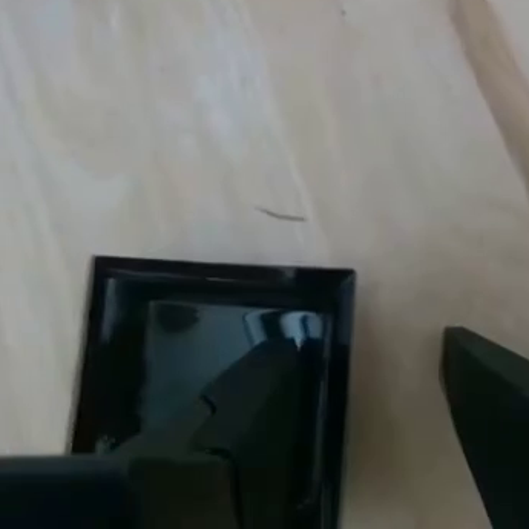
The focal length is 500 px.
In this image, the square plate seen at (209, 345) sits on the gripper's left.
